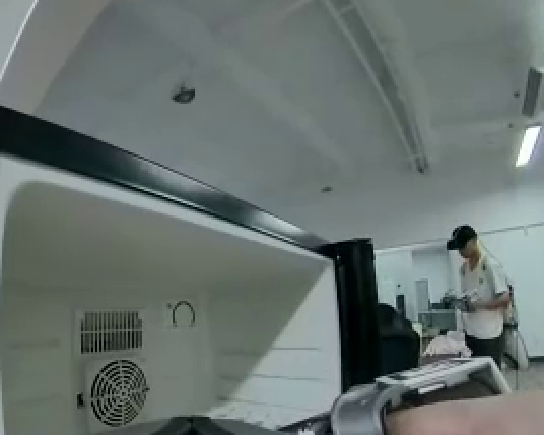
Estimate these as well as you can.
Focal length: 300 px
the spot at pixel column 370, row 218 depth (from camera): 5.1 m
camera-to-spot at pixel column 413, row 291 distance: 5.1 m
spatial distance the spot at pixel column 228, row 104 to the spot at pixel column 210, row 375: 3.1 m
measured distance the spot at pixel column 238, row 366 to the spot at pixel column 413, row 291: 5.4 m
